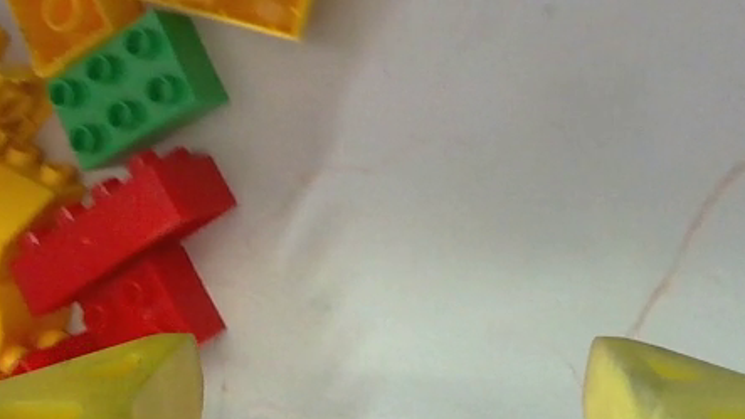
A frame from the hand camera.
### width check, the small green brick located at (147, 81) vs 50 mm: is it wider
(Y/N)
N.

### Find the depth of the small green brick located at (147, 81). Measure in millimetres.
194 mm.

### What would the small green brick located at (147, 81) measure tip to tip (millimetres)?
50 mm.

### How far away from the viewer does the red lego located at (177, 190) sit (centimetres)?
18.9 cm.

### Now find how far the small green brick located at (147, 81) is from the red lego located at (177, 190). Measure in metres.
0.034 m.

